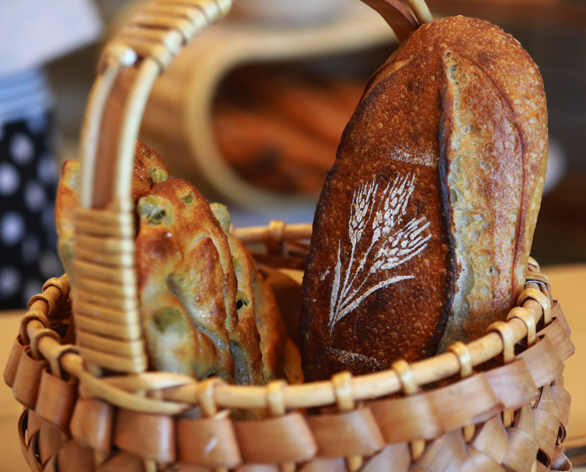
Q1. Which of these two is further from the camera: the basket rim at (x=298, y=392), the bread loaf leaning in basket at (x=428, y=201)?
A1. The bread loaf leaning in basket.

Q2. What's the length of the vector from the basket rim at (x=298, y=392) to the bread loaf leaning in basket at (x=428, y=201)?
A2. 18.1 cm.

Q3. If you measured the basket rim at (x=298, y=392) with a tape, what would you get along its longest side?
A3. 27.3 cm.

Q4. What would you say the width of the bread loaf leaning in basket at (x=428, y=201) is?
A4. 13.7 cm.

